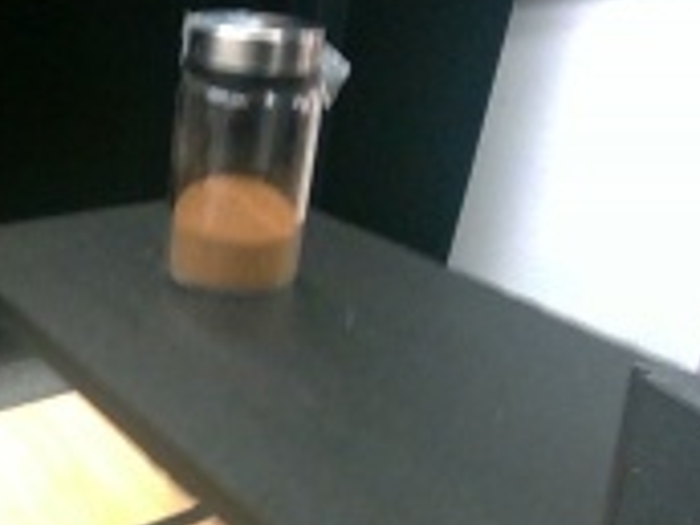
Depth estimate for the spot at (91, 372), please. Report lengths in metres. The spot at (91, 372) lies at roughly 0.271 metres from the camera.
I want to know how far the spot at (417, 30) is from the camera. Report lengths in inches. The distance between the lens and the spot at (417, 30) is 66.3 inches.
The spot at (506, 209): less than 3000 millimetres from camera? yes
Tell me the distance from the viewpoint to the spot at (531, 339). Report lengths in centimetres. The spot at (531, 339) has a depth from the camera of 34.7 centimetres.
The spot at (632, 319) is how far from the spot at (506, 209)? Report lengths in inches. Measured in 3D, the distance from the spot at (506, 209) to the spot at (632, 319) is 13.5 inches.
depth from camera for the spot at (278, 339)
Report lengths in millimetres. The camera is separated from the spot at (278, 339) by 313 millimetres.
